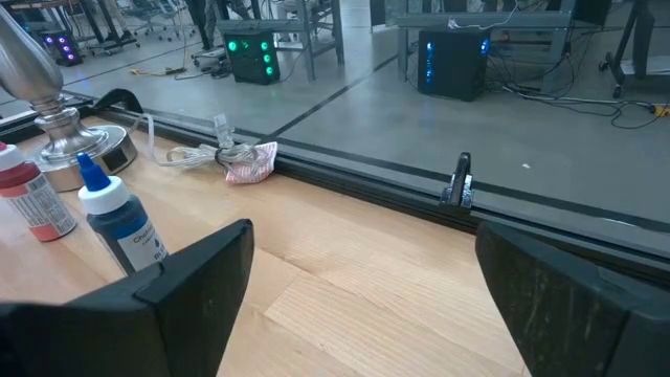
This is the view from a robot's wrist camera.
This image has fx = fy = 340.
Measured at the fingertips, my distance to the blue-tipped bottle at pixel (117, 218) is 20.4 cm.
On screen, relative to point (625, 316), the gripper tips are higher.
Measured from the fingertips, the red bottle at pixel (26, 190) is 36.9 cm away.
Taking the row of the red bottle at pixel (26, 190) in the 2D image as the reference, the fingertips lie below it.
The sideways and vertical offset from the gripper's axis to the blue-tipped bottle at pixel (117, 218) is 16.2 cm to the left and 4.5 cm down.
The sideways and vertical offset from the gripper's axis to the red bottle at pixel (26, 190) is 30.4 cm to the left and 5.6 cm down.
